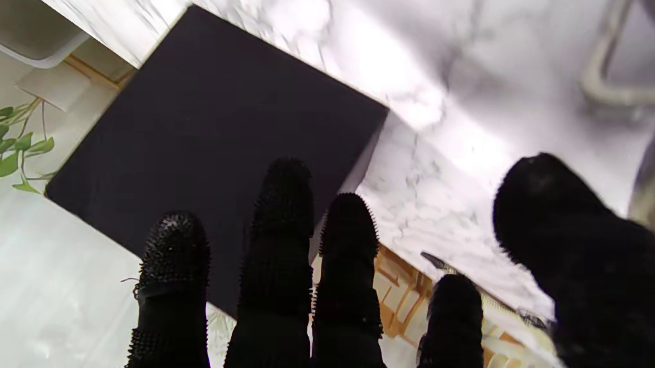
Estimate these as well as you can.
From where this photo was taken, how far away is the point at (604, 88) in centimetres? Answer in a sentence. It's about 12.1 centimeters away.
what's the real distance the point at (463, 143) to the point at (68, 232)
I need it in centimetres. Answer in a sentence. That's roughly 51.7 centimeters.
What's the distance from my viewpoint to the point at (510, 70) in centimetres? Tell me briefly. Depth: 13.7 centimeters.
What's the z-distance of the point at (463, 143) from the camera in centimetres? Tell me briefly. Around 19.7 centimeters.
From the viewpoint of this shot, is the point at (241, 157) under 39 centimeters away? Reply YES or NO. YES.
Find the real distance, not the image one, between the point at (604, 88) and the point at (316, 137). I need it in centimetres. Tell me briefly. Estimated: 12.9 centimeters.
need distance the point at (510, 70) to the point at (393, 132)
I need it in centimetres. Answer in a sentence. My estimate is 9.8 centimeters.
